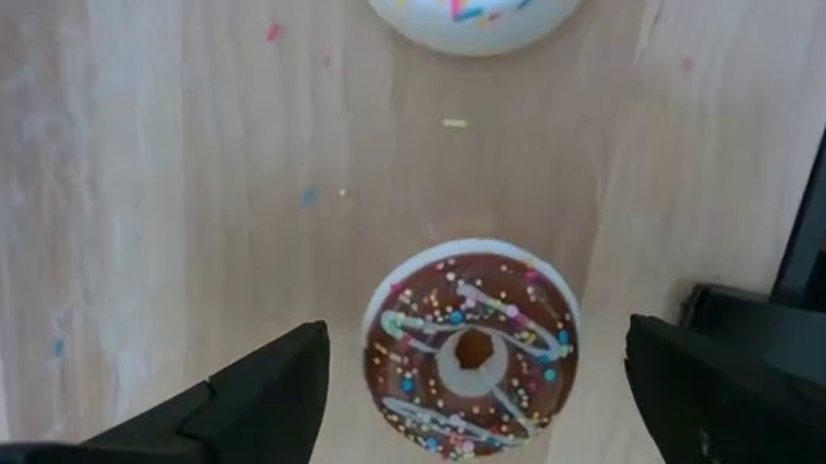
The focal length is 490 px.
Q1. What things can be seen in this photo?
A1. A brown donut with sprinkles, part of another round item with a pale top, a wooden surface, dark gripper fingers and a black object at the right edge.

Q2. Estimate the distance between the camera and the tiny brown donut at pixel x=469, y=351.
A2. 0.107 m.

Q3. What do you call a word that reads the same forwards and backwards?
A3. A palindrome

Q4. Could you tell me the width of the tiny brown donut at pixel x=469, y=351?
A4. 0.045 m.

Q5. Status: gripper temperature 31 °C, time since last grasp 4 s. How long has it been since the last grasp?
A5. It has been 4 s since the last grasp.

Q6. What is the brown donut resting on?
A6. It is resting on a light wooden surface, between the gripper's two fingers.

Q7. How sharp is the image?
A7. The image is rather soft and slightly blurry.

